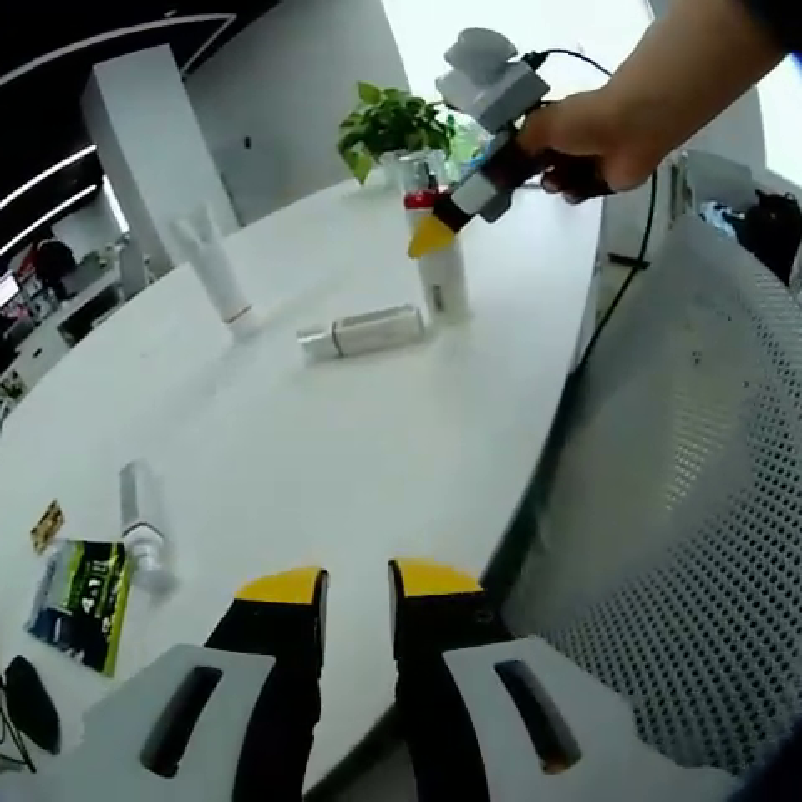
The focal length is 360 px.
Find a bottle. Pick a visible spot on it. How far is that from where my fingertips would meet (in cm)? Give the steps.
Where the fingertips would meet: pixel (353, 538), depth ≈ 12.4 cm
Bottle: pixel (393, 326), depth ≈ 31.2 cm
Forward = object depth − fingertip depth = 31.2 − 12.4 = 18.8 cm
Right of the fingertips ≈ 3.2 cm
Down from the fingertips ≈ -11.8 cm
Distance = √(forward² + right² + down²) = √(18.8² + 3.2² + (-11.8)²) = 22.4 cm
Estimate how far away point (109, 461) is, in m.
0.32
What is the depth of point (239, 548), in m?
0.21
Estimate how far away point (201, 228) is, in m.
0.34
